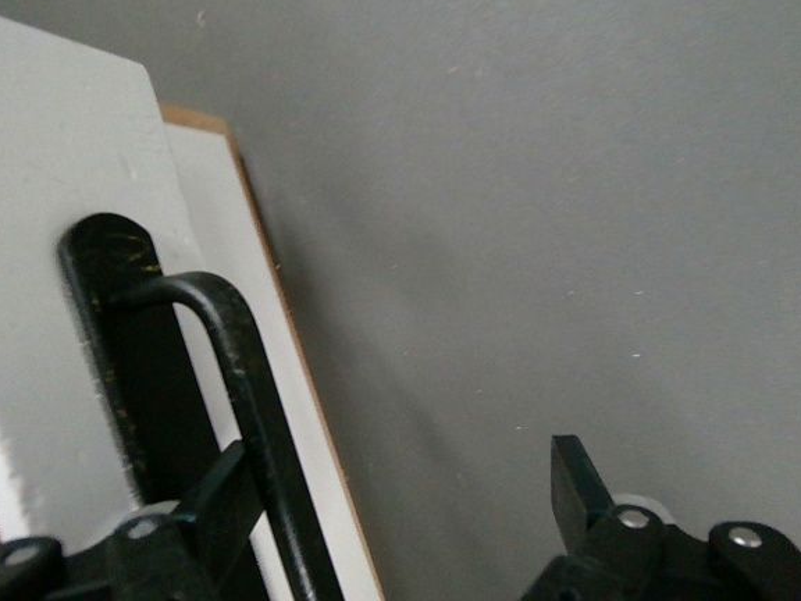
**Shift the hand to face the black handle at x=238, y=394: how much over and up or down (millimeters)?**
left by 38 mm / up by 37 mm

